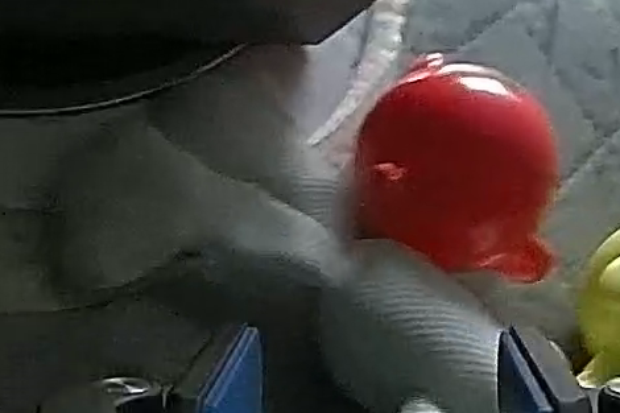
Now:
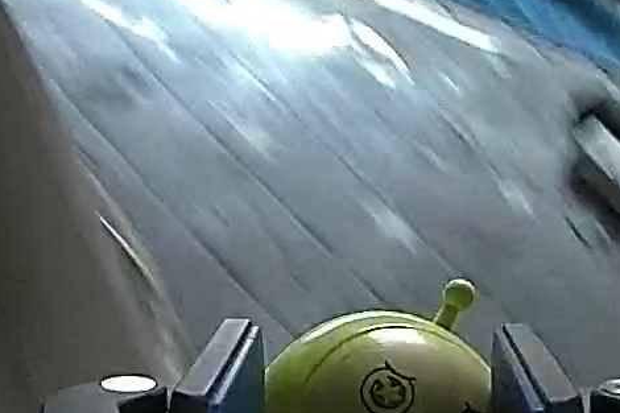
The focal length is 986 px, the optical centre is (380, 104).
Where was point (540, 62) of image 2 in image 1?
out of view
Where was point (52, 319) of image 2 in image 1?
out of view
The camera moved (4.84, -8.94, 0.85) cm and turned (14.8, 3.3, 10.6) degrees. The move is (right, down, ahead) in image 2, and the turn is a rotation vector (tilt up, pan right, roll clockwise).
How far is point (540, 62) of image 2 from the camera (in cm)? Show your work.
In image 1: out of view, so can't triangulate
Depth ≈ 67.4 cm
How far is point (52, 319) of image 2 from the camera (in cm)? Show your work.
In image 1: out of view, so can't triangulate
Depth ≈ 27.6 cm
